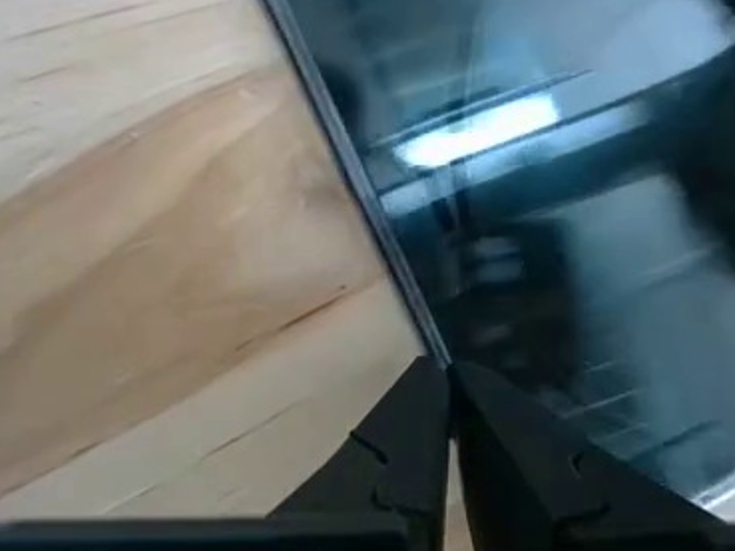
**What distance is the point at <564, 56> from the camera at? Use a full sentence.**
The point at <564, 56> sits 4.6 in from the camera.

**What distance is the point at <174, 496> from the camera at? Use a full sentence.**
The point at <174, 496> sits 3.9 in from the camera.

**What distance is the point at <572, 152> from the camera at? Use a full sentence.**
The point at <572, 152> sits 4.7 in from the camera.

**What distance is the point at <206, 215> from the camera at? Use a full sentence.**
The point at <206, 215> sits 3.9 in from the camera.

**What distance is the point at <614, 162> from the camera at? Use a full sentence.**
The point at <614, 162> sits 4.8 in from the camera.

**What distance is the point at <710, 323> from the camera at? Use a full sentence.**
The point at <710, 323> sits 5.2 in from the camera.

